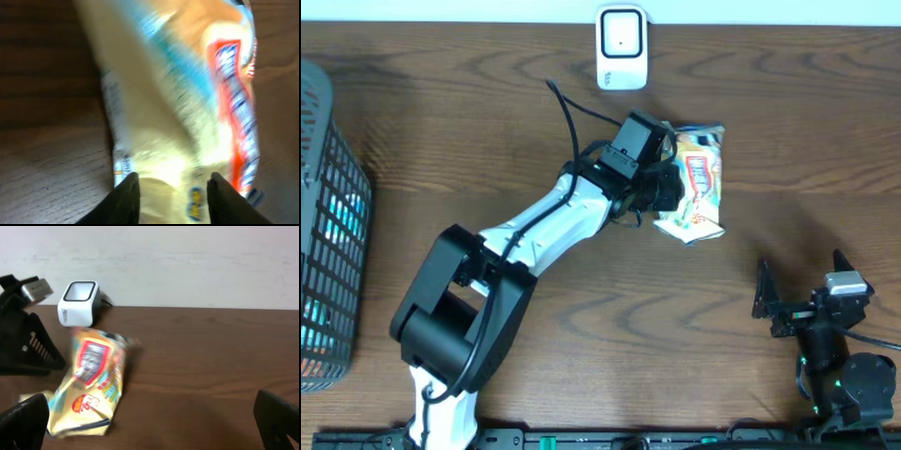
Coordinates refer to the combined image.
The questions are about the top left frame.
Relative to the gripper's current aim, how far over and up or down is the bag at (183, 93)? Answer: right by 0.006 metres / up by 0.036 metres
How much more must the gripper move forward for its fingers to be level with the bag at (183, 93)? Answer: approx. 0.024 metres
